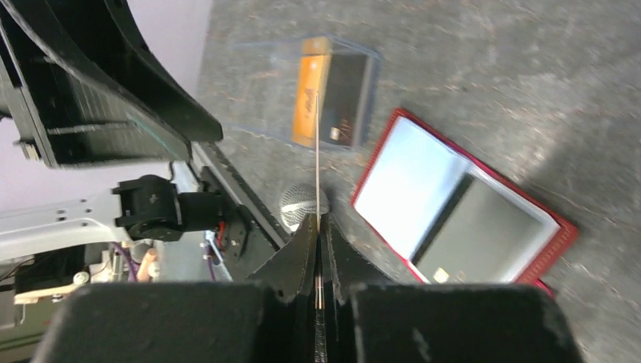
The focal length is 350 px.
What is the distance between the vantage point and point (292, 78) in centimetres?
42.1

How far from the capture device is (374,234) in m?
0.317

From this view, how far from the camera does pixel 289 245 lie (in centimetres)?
10.4

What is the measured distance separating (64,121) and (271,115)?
0.276 m

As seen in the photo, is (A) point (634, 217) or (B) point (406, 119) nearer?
(A) point (634, 217)

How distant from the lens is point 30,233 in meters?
0.418

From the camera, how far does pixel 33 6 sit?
178 millimetres

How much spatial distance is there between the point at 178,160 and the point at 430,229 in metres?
0.183

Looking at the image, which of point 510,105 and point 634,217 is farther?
point 510,105

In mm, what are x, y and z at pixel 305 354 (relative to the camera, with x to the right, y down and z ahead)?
(-3, 30, 60)

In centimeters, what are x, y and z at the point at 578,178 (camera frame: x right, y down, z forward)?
(14.8, -0.2, 19.4)

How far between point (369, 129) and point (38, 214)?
0.421 meters

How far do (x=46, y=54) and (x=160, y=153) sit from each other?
0.078 meters

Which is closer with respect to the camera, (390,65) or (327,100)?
(390,65)

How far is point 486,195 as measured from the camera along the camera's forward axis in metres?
0.228

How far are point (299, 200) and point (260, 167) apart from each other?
16.6 cm

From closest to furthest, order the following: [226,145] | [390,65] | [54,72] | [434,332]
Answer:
[434,332], [54,72], [390,65], [226,145]

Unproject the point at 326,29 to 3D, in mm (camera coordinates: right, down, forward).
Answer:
(7, -164, 370)

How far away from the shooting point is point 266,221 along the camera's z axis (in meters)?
0.471

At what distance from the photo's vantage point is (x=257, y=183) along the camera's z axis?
1.604 feet

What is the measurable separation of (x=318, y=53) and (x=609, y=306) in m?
0.323

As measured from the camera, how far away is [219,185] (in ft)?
1.886

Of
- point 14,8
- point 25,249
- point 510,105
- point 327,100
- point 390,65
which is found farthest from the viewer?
point 25,249
